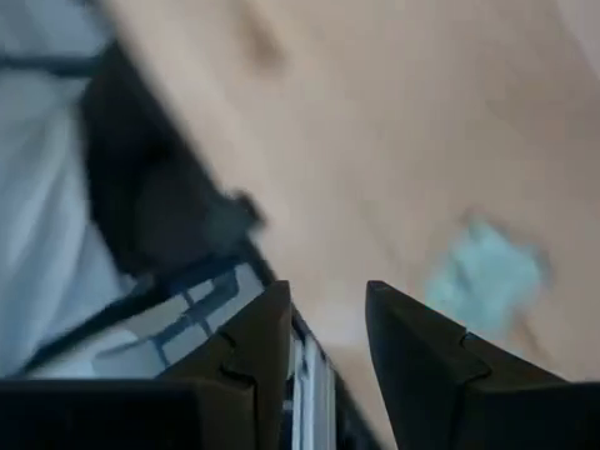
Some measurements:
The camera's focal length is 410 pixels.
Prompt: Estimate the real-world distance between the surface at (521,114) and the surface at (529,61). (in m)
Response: 0.017 m.

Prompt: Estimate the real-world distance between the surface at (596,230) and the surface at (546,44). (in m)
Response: 0.067 m.

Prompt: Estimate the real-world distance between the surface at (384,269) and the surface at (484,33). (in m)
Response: 0.114 m.

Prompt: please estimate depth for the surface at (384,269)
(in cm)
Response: 20.9 cm.

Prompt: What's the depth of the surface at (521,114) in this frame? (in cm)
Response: 14.5 cm.

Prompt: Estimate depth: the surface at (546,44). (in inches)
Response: 5.2 in.

